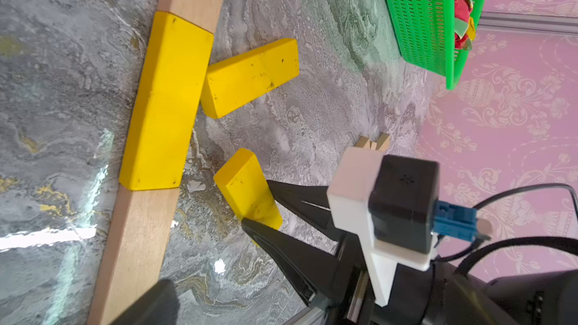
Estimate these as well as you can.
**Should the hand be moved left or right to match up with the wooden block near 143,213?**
I'd say left.

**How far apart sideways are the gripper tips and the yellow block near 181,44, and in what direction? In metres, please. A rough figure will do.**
Roughly 0.07 m left.

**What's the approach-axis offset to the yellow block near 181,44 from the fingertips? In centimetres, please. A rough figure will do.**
The yellow block near 181,44 is 9 cm ahead.

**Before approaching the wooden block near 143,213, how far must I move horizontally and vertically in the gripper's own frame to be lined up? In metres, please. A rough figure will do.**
It's 0.10 m left and 0.02 m down.

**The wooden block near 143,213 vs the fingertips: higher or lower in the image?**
In the image, the wooden block near 143,213 appears higher than the fingertips.

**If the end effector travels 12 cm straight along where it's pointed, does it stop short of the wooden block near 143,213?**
no

